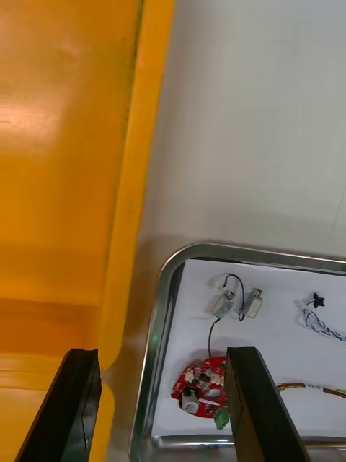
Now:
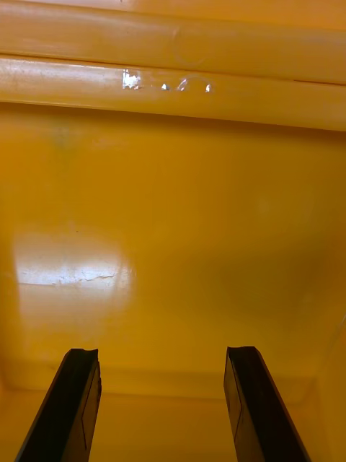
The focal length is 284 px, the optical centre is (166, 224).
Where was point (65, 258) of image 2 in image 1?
out of view
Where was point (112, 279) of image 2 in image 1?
out of view
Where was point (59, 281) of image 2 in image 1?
out of view
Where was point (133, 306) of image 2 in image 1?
out of view
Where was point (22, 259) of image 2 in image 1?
out of view
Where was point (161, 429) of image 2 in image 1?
out of view
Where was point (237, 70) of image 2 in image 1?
out of view
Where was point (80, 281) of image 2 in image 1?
out of view
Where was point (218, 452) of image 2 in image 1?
out of view
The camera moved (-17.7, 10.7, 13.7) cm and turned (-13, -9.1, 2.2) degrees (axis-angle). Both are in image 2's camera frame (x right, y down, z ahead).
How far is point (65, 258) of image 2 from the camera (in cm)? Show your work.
Match in image 1: out of view, so can't triangulate
Estimated depth ≈ 21.0 cm
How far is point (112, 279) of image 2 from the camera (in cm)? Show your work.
Match in image 1: out of view, so can't triangulate
Estimated depth ≈ 21.7 cm
